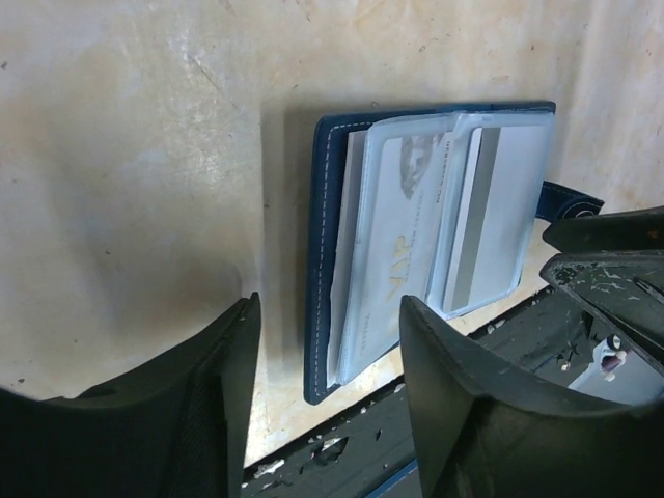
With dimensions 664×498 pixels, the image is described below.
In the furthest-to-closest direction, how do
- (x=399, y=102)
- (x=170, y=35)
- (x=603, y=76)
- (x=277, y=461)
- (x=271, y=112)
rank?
(x=603, y=76), (x=277, y=461), (x=399, y=102), (x=271, y=112), (x=170, y=35)

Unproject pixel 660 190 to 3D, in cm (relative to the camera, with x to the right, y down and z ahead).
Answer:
(27.8, -5.0, 37.7)

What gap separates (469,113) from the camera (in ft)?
0.587

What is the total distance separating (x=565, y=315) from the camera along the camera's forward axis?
1.090ft

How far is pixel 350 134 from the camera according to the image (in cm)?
13.3

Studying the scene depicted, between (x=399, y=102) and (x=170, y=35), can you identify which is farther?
(x=399, y=102)

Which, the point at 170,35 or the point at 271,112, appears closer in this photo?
the point at 170,35

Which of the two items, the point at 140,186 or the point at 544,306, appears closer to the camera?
the point at 140,186

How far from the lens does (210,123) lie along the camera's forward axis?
0.125 metres

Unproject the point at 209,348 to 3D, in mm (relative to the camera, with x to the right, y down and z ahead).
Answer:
(-27, 22, 97)

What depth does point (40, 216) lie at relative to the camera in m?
0.107

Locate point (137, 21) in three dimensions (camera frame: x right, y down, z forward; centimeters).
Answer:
(-4.6, -5.4, 10.5)

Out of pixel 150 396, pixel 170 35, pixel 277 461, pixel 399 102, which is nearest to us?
pixel 150 396

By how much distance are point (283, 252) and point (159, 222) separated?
0.045 m

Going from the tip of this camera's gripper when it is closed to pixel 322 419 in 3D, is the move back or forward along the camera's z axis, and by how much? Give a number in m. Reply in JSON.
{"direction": "forward", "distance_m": 0.051}

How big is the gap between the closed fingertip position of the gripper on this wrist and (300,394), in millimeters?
57

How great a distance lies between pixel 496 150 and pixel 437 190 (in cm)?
4.1

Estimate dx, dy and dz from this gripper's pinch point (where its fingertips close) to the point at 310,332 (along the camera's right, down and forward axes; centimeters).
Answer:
(-0.6, 0.9, 0.5)

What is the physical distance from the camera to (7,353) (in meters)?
0.112

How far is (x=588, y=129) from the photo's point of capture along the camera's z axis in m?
0.262

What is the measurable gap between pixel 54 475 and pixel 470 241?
0.186 meters

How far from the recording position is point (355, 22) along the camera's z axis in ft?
0.466

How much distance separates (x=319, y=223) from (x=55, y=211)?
0.233ft

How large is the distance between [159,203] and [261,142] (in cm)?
3.5

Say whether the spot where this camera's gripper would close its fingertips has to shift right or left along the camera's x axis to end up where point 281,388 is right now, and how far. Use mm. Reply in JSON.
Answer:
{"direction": "left", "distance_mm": 19}

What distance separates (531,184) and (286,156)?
14.0cm

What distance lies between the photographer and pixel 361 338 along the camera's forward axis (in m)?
0.169
